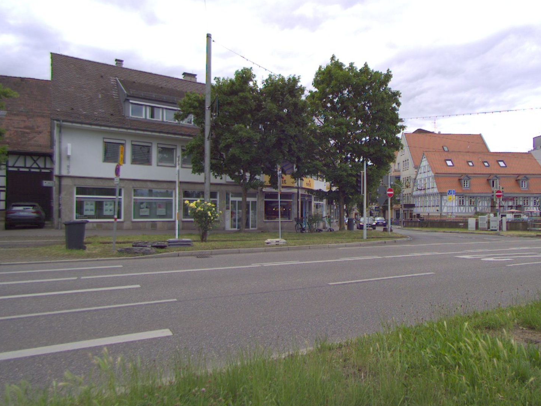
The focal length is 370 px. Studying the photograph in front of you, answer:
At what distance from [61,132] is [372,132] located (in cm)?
1914

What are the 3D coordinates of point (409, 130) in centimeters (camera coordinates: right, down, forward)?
(2825, -1426, 7354)

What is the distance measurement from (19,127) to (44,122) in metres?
2.11

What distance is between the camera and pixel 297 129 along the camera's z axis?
23788 millimetres

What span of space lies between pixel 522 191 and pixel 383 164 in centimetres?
4182

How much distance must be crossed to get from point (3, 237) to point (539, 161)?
77.9 metres

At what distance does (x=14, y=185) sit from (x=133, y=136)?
17.4 meters

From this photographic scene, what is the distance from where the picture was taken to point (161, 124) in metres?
26.2

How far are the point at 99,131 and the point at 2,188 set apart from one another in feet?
56.7

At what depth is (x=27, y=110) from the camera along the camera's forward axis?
38161mm

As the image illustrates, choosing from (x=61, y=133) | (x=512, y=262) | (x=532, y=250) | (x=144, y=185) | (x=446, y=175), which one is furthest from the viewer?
(x=446, y=175)

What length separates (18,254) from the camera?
11600mm

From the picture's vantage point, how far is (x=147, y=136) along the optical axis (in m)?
26.1

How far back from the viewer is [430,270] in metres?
8.45

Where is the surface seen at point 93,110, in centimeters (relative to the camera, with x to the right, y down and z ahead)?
(-1114, -565, 2470)

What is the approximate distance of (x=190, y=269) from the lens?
8972 mm

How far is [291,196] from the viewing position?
31.8 m

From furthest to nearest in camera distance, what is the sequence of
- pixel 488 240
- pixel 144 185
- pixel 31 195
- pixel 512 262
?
pixel 31 195 → pixel 144 185 → pixel 488 240 → pixel 512 262

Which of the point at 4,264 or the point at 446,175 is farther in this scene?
the point at 446,175

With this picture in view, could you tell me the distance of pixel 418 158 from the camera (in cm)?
6131

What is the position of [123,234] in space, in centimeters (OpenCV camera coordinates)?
(-734, 152, 1944)

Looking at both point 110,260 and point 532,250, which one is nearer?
point 110,260

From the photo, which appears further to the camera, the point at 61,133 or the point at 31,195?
the point at 31,195
